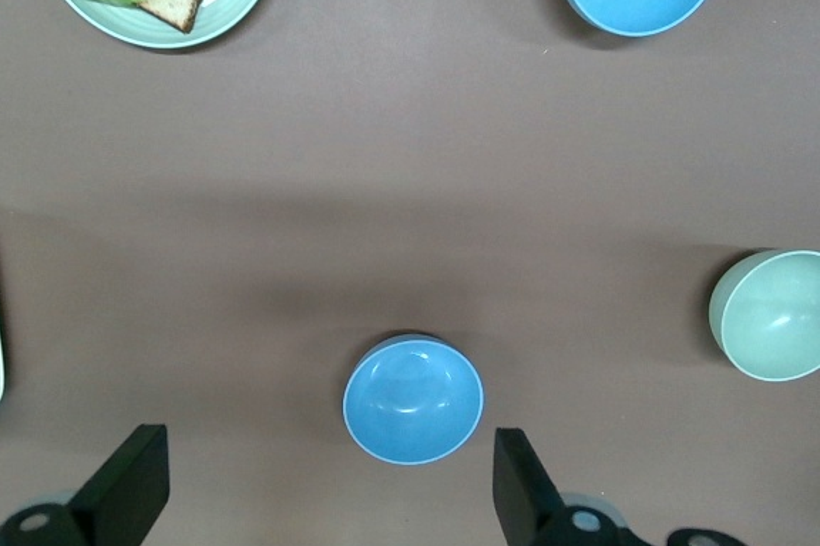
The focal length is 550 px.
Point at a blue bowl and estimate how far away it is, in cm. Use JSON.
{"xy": [413, 400], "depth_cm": 56.6}
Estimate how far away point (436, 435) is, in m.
0.550
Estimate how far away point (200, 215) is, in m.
0.526
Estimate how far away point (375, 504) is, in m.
0.611
